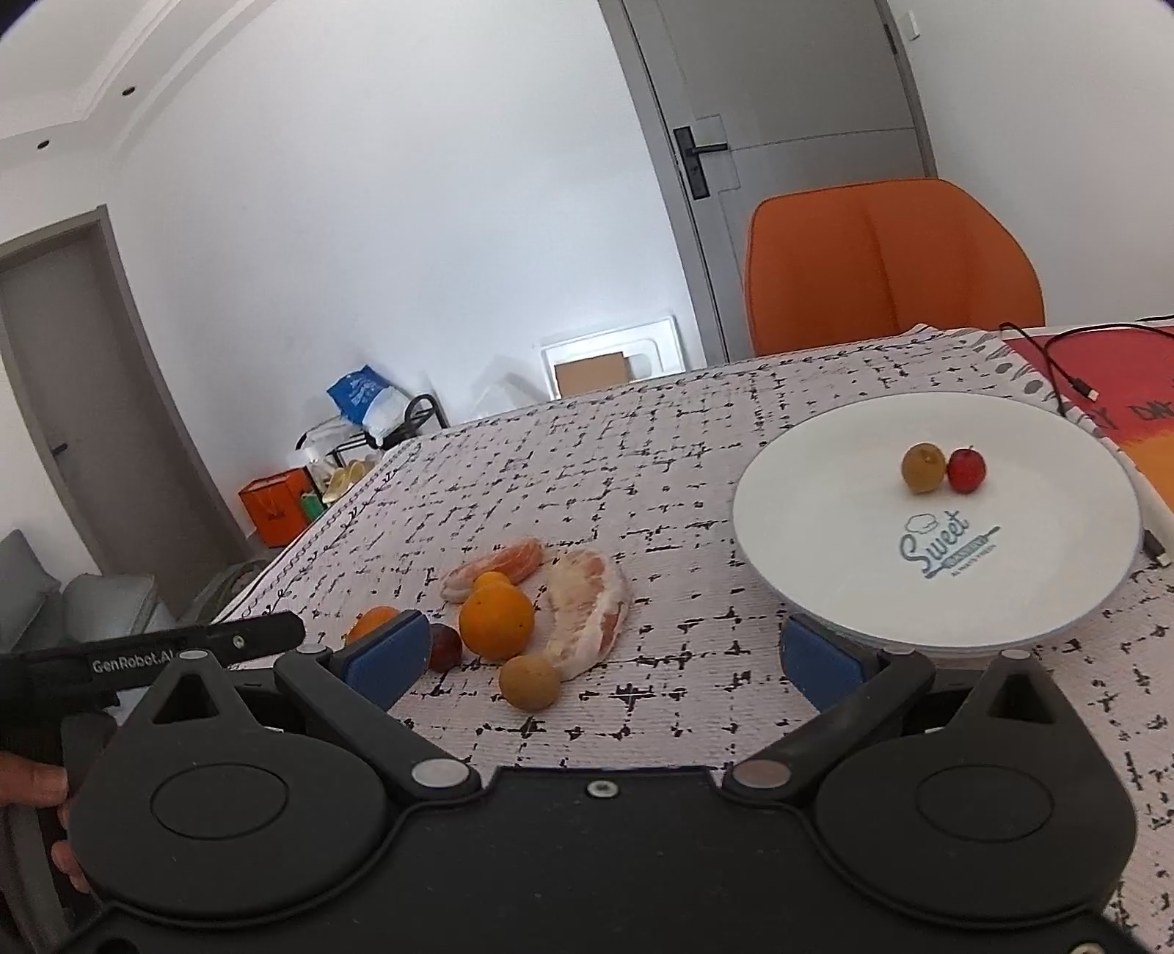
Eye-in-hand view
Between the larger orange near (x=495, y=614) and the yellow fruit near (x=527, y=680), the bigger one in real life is the larger orange.
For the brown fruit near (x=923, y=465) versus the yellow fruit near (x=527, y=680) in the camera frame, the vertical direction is up.
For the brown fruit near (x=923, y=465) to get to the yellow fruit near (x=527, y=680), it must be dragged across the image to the left.
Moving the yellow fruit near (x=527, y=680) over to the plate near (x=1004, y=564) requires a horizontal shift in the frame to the right.
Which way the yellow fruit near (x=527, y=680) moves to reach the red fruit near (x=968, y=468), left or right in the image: right.
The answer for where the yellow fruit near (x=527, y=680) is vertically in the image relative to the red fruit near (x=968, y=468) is down.
